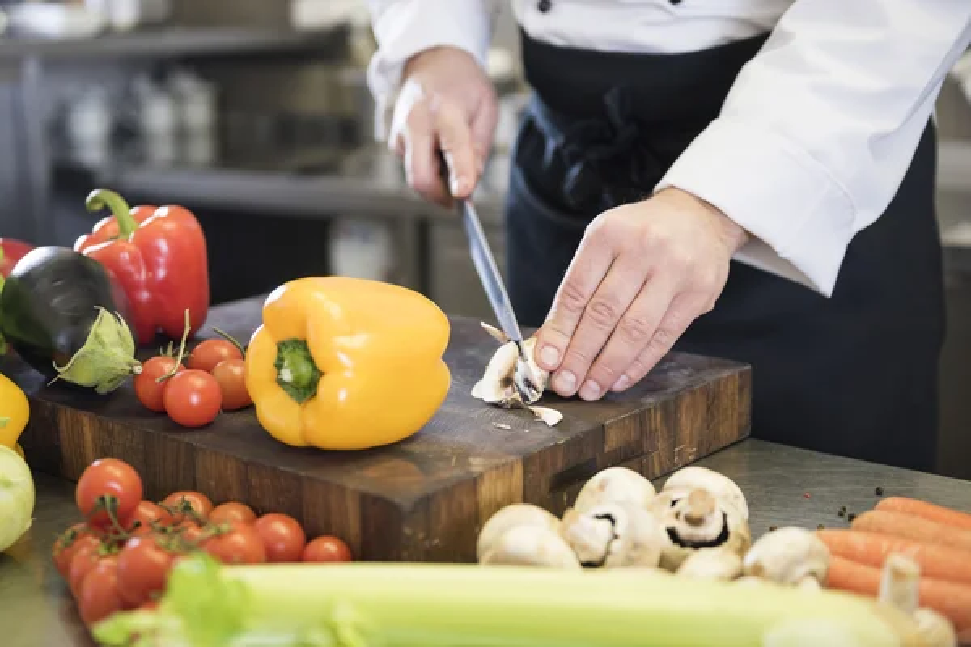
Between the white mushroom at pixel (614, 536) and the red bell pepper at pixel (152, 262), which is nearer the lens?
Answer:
white mushroom
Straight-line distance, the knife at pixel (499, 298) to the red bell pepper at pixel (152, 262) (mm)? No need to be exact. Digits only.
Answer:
220
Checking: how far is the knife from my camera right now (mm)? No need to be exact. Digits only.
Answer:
1087
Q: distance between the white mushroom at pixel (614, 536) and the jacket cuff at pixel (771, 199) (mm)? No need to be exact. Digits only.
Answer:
277
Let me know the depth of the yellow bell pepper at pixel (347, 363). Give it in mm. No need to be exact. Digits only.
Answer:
947
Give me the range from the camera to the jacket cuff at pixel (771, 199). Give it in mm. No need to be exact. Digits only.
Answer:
1074
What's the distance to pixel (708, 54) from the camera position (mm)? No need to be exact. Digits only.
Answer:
1212
